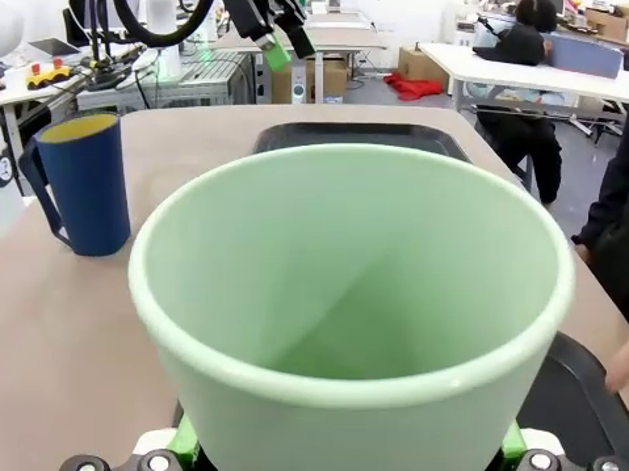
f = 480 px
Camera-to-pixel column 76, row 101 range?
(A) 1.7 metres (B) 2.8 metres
(A) 1.7 metres
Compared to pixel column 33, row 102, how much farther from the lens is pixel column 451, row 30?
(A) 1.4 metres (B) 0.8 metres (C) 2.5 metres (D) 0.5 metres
(C) 2.5 metres
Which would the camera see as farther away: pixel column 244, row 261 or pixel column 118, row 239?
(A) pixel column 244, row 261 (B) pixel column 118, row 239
(B) pixel column 118, row 239
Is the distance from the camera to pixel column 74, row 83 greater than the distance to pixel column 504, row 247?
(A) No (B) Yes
(B) Yes
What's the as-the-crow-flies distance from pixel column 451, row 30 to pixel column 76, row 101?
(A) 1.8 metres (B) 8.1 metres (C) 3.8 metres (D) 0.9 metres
(C) 3.8 metres
